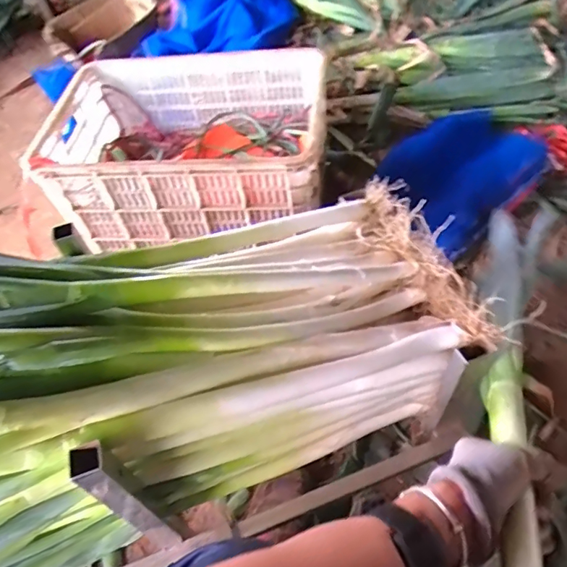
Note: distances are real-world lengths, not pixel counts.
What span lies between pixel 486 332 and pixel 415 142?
2.294 ft

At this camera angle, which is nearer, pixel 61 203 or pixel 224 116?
pixel 61 203

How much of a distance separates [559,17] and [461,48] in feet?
0.984

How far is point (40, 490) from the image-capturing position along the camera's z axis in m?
0.408

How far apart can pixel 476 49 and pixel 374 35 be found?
25.2 centimetres

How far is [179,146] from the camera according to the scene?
3.473ft

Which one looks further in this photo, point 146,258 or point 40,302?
point 146,258

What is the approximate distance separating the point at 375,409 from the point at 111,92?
31.96 inches

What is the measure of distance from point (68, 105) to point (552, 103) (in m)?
1.049

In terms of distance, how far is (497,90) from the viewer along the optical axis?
3.792ft

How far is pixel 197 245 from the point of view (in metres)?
0.581

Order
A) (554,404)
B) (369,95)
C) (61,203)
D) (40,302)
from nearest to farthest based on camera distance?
1. (40,302)
2. (554,404)
3. (61,203)
4. (369,95)

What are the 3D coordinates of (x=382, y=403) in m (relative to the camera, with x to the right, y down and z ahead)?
(0.115, 0.140, 0.569)

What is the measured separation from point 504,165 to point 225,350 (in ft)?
2.610

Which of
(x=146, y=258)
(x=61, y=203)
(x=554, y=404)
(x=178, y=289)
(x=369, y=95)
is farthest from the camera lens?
(x=369, y=95)

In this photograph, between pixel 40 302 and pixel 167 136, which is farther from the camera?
pixel 167 136

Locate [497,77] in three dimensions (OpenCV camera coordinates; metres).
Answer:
(0.499, -0.481, 1.142)

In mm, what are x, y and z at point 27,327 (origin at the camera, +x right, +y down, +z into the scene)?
(-207, 36, 398)

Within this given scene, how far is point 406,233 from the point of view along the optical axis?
588 mm

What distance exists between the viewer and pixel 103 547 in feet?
1.697

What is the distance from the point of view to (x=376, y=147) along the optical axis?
3.881 ft

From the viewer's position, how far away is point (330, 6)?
129.4 cm

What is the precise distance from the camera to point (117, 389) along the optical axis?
412 millimetres
